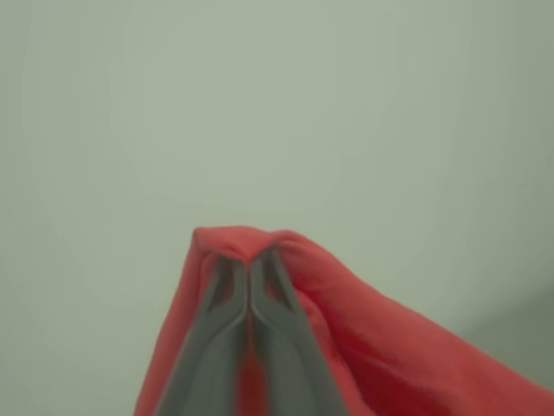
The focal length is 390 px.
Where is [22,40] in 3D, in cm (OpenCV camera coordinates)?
(-31.1, -20.6, 45.7)

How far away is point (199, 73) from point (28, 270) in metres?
0.359

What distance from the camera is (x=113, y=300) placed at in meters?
0.530

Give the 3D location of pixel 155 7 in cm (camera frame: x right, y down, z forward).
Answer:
(-16.8, -27.8, 53.4)

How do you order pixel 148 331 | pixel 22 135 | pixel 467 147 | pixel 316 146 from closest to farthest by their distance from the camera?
pixel 22 135, pixel 148 331, pixel 316 146, pixel 467 147

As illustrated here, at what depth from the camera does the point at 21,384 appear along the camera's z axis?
47.5cm

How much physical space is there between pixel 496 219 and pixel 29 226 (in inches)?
34.73

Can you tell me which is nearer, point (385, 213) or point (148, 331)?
point (148, 331)

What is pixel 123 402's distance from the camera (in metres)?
0.545

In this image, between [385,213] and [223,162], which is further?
[385,213]

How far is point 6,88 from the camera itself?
45.1 cm

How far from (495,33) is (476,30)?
0.179 feet

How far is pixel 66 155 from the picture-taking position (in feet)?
1.603

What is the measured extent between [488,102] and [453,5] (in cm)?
21.7

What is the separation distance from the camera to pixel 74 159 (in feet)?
1.621

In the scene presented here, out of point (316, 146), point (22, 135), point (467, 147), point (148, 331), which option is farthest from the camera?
point (467, 147)

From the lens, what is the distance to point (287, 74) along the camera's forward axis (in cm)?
64.2

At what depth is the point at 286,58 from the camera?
0.638 meters

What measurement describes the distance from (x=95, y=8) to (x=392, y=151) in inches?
21.63

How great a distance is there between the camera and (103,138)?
511mm

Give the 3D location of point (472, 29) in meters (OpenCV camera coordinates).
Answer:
(0.397, -0.362, 0.811)

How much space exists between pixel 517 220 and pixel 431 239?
23.2 centimetres

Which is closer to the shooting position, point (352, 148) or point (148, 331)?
point (148, 331)
